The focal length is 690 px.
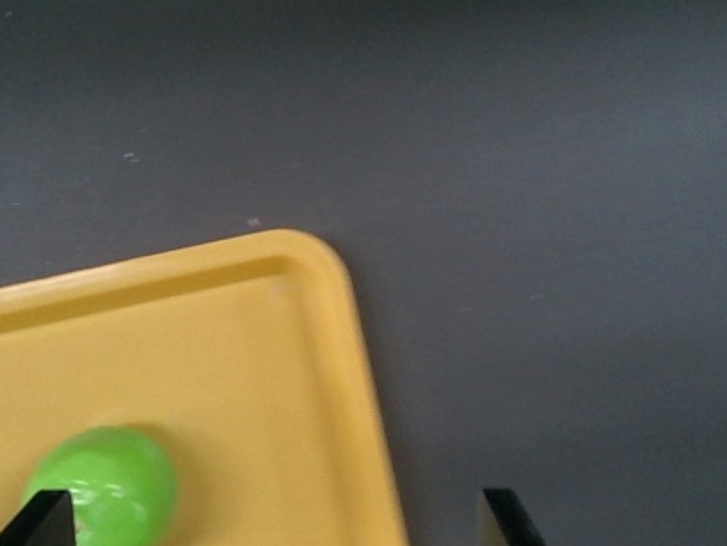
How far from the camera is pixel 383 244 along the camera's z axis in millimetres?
403

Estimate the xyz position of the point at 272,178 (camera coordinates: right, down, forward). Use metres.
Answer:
(-0.053, -0.054, 0.395)

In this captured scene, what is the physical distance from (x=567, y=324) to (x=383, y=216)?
12.7 cm

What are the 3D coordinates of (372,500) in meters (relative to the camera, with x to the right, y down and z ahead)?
(0.004, 0.123, 0.373)

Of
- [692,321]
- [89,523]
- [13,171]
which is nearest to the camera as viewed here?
[89,523]

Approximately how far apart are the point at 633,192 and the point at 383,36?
6.91 inches

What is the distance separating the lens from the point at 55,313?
36.5 cm

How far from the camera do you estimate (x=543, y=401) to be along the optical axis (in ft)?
1.360

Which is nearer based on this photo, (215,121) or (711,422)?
(215,121)

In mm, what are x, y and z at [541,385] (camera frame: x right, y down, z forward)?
(104, 66, 414)

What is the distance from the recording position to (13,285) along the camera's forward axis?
1.232 feet

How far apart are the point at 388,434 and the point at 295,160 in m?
0.168

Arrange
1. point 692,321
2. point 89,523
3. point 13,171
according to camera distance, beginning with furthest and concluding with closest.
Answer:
point 692,321 → point 13,171 → point 89,523

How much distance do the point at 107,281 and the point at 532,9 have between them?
0.955 feet

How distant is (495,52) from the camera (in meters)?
0.412

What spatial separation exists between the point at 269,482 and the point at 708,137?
0.332 metres

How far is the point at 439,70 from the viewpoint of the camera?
408mm

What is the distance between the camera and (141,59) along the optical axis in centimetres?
38.6

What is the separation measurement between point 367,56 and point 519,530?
325mm

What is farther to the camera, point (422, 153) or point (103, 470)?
point (422, 153)

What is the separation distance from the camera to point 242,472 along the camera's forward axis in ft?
1.282

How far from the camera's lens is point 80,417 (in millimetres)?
379
